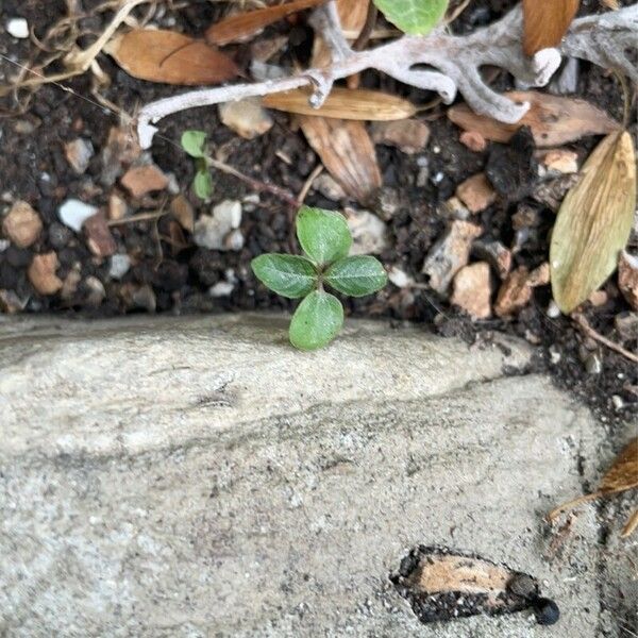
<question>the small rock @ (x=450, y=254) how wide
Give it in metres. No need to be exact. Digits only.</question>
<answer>0.01</answer>
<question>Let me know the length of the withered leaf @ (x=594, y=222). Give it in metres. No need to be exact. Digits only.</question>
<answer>0.04</answer>
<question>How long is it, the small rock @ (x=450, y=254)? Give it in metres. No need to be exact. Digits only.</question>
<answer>0.02</answer>
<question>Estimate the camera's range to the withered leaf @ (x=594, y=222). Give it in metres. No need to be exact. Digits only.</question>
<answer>0.29</answer>
